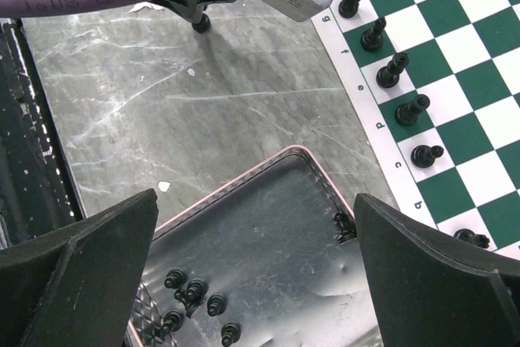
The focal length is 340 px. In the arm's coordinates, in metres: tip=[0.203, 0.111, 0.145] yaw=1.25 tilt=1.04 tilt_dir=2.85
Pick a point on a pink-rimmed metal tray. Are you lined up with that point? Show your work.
Pink-rimmed metal tray: at (242, 187)
Where the gripper would land if it went straight down: (269, 208)
Gap right in the picture ≈ -0.023 m
Gap up in the picture ≈ 0.016 m
Picture right, in the arm's axes = (cos(yaw), sin(yaw)) = (cos(1.25), sin(1.25)) = (0.315, 0.949)
Picture up, in the arm's axes = (-sin(yaw), cos(yaw)) = (-0.949, 0.315)
Move = gap right * picture right + gap up * picture up = -0.023 * (0.315, 0.949) + 0.016 * (-0.949, 0.315) = (-0.022, -0.017) m
Goal = tip + move = (0.203, 0.111) + (-0.022, -0.017) = (0.181, 0.094) m
Distance to move = sqrt((-0.022)^2 + (-0.017)^2) = 0.028 m
Lined up (within 0.02 m)? 0.028 >= 0.02, so no
